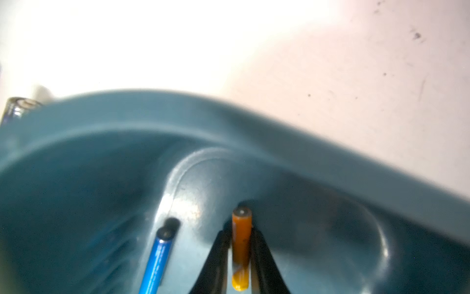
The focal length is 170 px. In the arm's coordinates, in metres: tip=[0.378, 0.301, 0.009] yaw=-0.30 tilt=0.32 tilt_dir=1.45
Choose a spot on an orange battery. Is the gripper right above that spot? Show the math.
Orange battery: pixel (241, 251)
Going straight down, the gripper lands at: (235, 240)
Offset right in the image ≈ 0.003 m
Offset up in the image ≈ 0.000 m
Image right, in the arm's axes = (cos(yaw), sin(yaw)) = (cos(-0.30), sin(-0.30)) = (0.955, -0.296)
Image up, in the arm's axes = (-sin(yaw), cos(yaw)) = (0.296, 0.955)
Move = offset right * image right + offset up * image up = 0.003 * (0.955, -0.296) + 0.000 * (0.296, 0.955) = (0.003, -0.001) m
Goal = tip + move = (0.378, 0.301) + (0.003, -0.001) = (0.381, 0.300) m
Length of the move = sqrt(0.003^2 + (-0.001)^2) = 0.003 m
Lined up (within 0.02 m)? 0.003 < 0.02, so yes
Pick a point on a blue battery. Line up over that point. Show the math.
Blue battery: pixel (157, 260)
Going straight down, the gripper lands at: (235, 240)
Offset right in the image ≈ -0.044 m
Offset up in the image ≈ -0.007 m
Image right, in the arm's axes = (cos(yaw), sin(yaw)) = (cos(-0.30), sin(-0.30)) = (0.955, -0.296)
Image up, in the arm's axes = (-sin(yaw), cos(yaw)) = (0.296, 0.955)
Move = offset right * image right + offset up * image up = -0.044 * (0.955, -0.296) + (-0.007) * (0.296, 0.955) = (-0.044, 0.006) m
Goal = tip + move = (0.378, 0.301) + (-0.044, 0.006) = (0.334, 0.307) m
Length of the move = sqrt((-0.044)^2 + 0.006^2) = 0.044 m
Lined up to begin with (within 0.02 m)? 0.044 >= 0.02, so no
